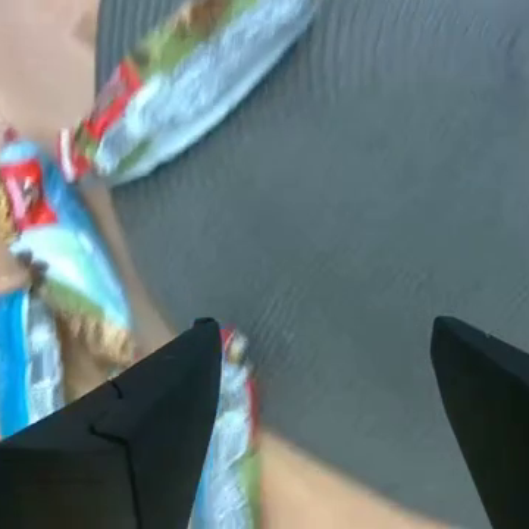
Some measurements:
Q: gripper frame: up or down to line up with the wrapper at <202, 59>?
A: up
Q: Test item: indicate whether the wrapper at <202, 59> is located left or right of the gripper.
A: left
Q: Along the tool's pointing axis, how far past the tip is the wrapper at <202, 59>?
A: approx. 10.6 cm
